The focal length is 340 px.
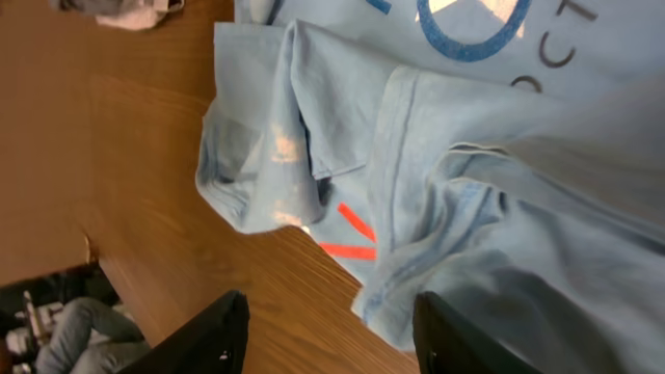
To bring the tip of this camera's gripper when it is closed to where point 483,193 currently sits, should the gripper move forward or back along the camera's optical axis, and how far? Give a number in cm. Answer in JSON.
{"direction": "forward", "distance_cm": 4.8}

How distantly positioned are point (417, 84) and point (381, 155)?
0.131 feet

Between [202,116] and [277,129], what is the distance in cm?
20.5

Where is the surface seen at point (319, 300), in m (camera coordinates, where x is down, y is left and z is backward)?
(0.088, 0.008, -0.258)

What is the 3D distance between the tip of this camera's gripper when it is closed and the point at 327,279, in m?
0.159

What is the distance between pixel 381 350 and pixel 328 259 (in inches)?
2.75

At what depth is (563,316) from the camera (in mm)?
135

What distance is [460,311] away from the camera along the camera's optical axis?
0.149 m

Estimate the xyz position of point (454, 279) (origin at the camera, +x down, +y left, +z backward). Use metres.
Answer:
(0.043, -0.057, -0.153)

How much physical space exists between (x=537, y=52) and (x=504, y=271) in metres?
0.096

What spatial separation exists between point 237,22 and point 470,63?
198mm

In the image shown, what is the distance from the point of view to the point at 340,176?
21.1cm

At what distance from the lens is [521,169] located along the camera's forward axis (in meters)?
0.133

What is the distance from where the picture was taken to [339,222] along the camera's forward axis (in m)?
0.224

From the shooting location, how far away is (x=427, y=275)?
0.157 metres

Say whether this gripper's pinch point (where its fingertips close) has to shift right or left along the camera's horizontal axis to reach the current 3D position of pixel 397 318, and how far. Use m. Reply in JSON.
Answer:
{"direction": "right", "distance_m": 0.032}

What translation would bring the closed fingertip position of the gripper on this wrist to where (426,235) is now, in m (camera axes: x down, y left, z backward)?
(-0.011, -0.047, -0.067)

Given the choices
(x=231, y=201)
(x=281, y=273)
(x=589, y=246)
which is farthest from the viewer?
(x=281, y=273)

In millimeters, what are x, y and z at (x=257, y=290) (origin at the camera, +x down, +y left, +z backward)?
(99, 68, -318)

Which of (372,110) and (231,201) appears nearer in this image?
(372,110)

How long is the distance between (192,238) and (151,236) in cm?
14.5

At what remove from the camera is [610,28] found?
127 mm

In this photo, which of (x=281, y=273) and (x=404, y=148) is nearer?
(x=404, y=148)

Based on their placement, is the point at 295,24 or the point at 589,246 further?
the point at 295,24

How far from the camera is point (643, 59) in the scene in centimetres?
12.2

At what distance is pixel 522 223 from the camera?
139mm

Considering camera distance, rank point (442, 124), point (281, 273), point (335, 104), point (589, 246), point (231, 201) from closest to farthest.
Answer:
point (589, 246), point (442, 124), point (335, 104), point (231, 201), point (281, 273)
